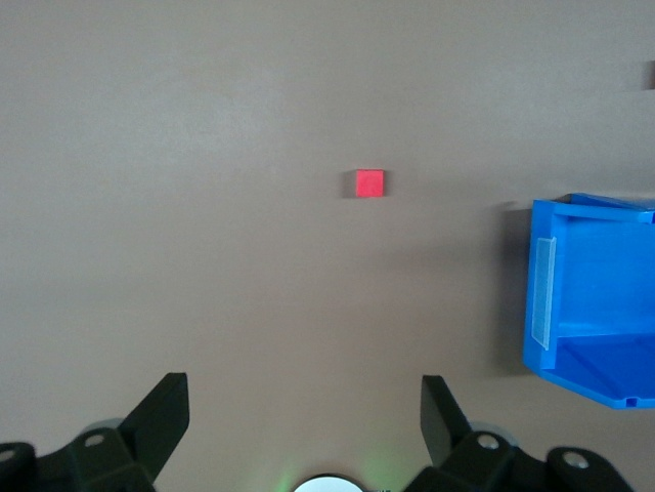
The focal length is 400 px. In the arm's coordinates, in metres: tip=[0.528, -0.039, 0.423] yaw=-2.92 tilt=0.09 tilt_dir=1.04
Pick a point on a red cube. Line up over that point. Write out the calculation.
Red cube: pixel (369, 187)
Spot straight below the gripper: (341, 247)
Error right in the image: about 0.041 m
Error up in the image: about 0.087 m
Image right, in the arm's axes = (cos(yaw), sin(yaw)) = (cos(-2.92), sin(-2.92)) = (-0.976, -0.220)
Image up, in the arm's axes = (-sin(yaw), cos(yaw)) = (0.220, -0.976)
Move = error right * image right + error up * image up = 0.041 * (-0.976, -0.220) + 0.087 * (0.220, -0.976) = (-0.021, -0.094) m
Target = tip + move = (0.528, -0.039) + (-0.021, -0.094) = (0.507, -0.133) m
Length of the move = sqrt((-0.021)^2 + (-0.094)^2) = 0.096 m
Lined up already (within 0.02 m)? 0.096 >= 0.02, so no
